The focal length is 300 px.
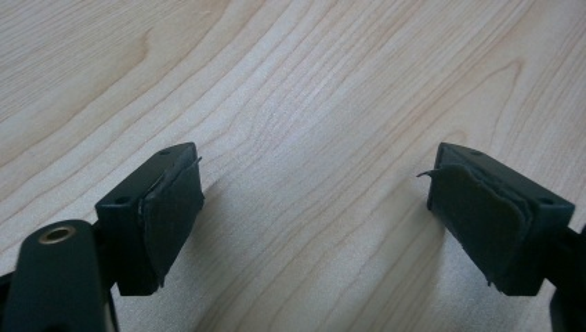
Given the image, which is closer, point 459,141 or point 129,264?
point 129,264

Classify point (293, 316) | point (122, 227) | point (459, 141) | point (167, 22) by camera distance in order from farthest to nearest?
point (167, 22)
point (459, 141)
point (293, 316)
point (122, 227)

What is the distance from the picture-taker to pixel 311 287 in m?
0.092

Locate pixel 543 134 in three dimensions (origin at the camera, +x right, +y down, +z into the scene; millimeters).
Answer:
(97, -12, 115)

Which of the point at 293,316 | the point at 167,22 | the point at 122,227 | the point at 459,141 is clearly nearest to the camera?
the point at 122,227

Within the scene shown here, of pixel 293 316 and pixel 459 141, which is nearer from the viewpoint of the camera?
pixel 293 316

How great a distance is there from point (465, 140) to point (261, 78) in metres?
0.085

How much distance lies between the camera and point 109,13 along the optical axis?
0.145 metres

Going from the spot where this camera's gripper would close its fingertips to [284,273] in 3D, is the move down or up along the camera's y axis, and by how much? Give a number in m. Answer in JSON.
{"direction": "down", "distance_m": 0.032}

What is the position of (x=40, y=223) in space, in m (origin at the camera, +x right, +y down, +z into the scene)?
(-0.086, 0.019, 0.101)

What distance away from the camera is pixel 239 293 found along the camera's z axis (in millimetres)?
92

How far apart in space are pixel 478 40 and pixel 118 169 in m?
0.163

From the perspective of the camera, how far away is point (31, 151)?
11.3 cm

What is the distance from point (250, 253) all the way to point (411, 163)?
6.5cm

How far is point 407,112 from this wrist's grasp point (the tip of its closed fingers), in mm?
43

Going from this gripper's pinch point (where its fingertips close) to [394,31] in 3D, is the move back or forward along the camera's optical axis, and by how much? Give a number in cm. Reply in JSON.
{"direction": "forward", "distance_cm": 2.7}

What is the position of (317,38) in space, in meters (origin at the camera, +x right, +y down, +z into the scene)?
(0.011, -0.059, 0.137)

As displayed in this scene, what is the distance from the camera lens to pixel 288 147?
0.113 m

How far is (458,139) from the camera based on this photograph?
0.376ft

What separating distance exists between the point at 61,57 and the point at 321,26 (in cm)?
11.8

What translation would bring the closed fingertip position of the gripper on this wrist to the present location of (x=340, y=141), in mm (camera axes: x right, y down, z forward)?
(8, -11, 3)

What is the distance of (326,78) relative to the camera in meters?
0.127

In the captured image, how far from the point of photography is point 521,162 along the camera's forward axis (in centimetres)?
11.0

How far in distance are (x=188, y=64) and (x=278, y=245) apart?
88 millimetres

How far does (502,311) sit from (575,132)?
7.8 centimetres

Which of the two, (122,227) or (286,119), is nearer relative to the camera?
(122,227)

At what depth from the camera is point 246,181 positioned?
10.7 centimetres
